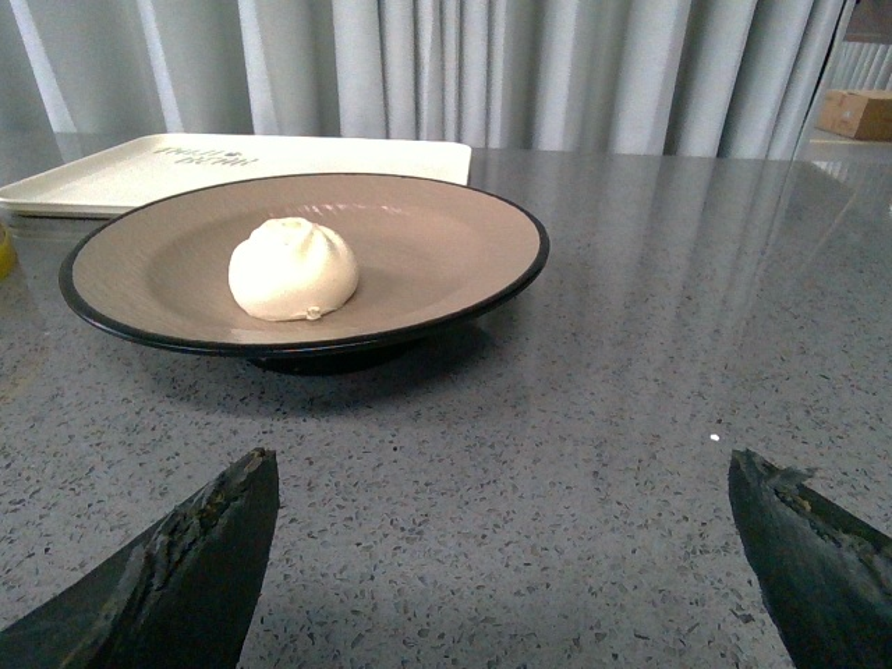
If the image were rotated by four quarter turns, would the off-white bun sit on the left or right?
left
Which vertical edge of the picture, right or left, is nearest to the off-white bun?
left
